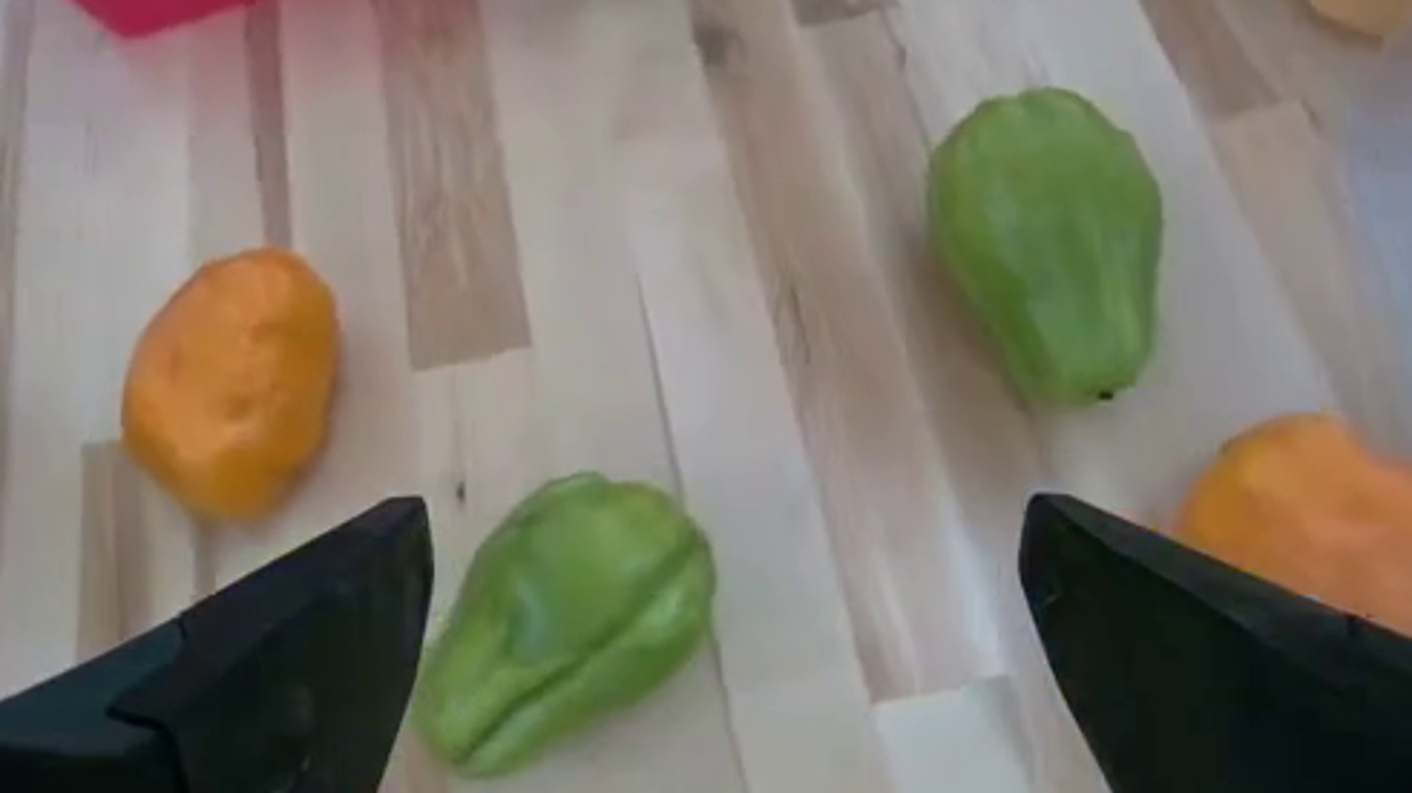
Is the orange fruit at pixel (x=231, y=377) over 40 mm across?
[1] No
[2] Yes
[2]
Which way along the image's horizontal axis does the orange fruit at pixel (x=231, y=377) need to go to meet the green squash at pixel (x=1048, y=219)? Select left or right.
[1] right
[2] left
[1]
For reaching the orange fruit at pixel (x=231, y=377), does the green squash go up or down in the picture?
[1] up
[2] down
[2]
